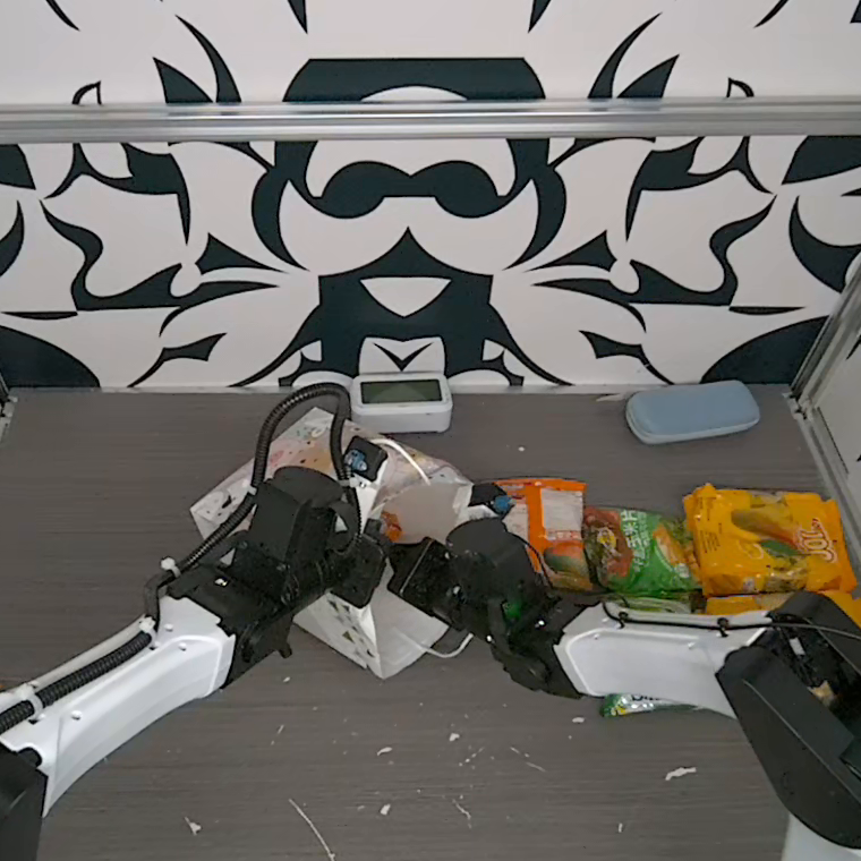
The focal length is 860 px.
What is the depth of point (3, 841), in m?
0.442
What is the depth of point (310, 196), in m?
1.049
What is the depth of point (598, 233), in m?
1.096
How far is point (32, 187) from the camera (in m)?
1.029
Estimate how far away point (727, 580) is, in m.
0.991
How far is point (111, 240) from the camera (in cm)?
108.7
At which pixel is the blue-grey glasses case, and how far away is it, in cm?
(655, 415), 117.5 cm
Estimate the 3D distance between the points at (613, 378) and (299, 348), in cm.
46.5
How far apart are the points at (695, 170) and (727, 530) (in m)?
0.433
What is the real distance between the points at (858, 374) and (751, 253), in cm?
23.8
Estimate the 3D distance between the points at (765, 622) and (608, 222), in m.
0.676
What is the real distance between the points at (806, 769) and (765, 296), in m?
0.833
